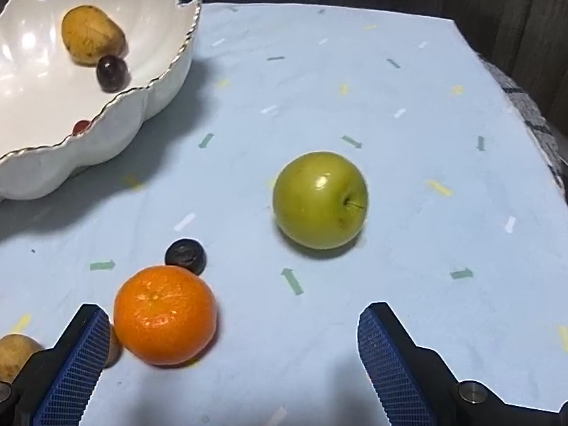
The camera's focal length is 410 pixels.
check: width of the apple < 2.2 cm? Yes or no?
No

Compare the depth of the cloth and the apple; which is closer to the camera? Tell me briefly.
Of the cloth and the apple, the camera is closer to the apple.

